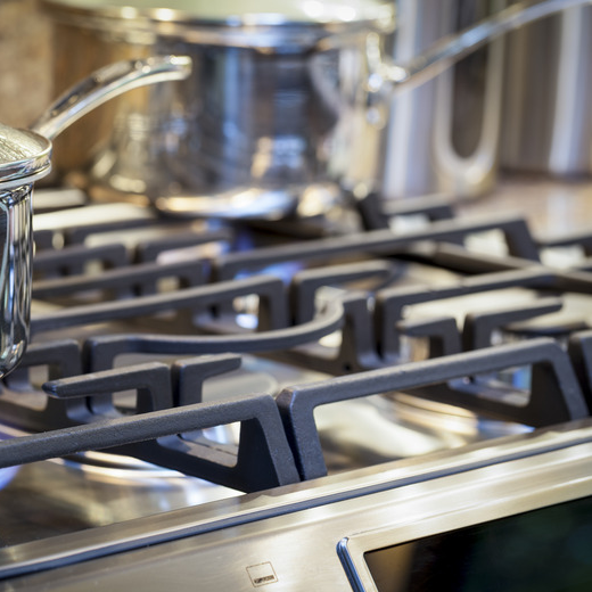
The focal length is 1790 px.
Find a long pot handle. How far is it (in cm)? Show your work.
Location: (108, 89)
Endpoints: (31, 125), (188, 57)
Span in pixels = √((188 − 31)² + (125 − 57)²) = 171 px
True span ≈ 7.5 cm
Distance = focal length × true span / span in pixels = 1790 × 7.5 / 171 = 78.5 cm
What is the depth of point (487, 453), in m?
0.753
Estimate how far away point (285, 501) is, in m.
0.690
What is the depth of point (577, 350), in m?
0.825
